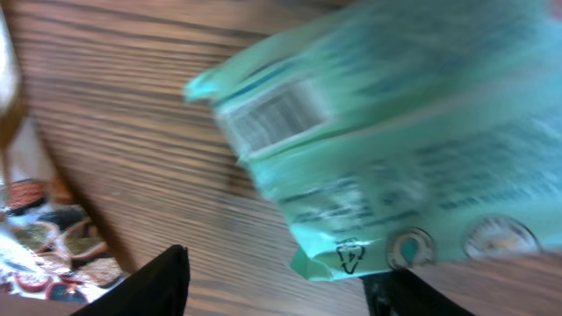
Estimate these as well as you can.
In the image seen by the wrist camera, must the arm shift upward or downward to aim at the crinkled green-and-blue packet?
Answer:
Up
Operator check: the crinkled green-and-blue packet left or right of TCP?
Answer:
Right
From the camera, how far is the crinkled green-and-blue packet?
Answer:
7.1 cm
